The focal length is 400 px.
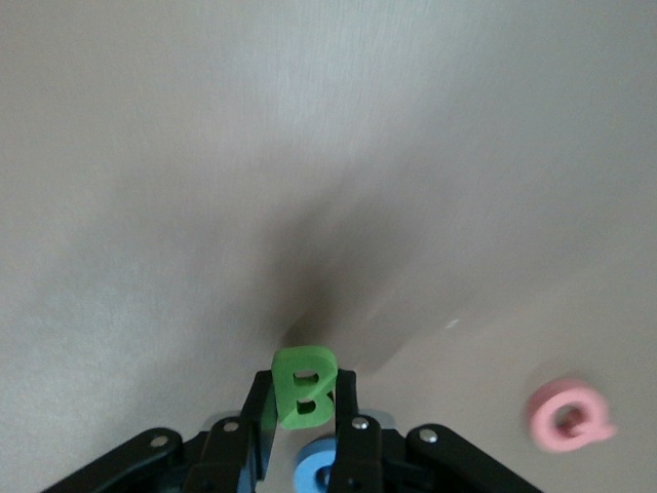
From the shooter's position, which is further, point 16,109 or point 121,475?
point 16,109

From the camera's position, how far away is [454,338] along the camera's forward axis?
174mm

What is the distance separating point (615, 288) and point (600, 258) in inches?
0.65

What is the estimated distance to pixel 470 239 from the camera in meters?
0.164

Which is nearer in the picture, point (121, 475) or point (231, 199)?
point (121, 475)

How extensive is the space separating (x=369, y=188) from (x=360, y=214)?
11 millimetres

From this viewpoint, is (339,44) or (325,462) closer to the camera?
(339,44)

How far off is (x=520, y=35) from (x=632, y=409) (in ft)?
0.580

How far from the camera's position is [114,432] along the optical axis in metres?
0.176

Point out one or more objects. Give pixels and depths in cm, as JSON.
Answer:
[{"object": "blue letter", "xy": [315, 469], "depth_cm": 17.7}]

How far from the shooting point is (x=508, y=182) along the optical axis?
0.522 feet

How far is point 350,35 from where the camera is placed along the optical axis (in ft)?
0.471

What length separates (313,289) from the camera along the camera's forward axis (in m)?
0.165

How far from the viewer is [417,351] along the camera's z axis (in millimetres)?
174

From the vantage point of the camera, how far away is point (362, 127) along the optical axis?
5.96 inches

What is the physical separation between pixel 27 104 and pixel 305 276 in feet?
0.395

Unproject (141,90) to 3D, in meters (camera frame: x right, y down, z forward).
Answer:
(-0.069, -0.057, 0.144)

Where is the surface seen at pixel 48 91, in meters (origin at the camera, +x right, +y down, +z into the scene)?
(-0.102, -0.057, 0.142)
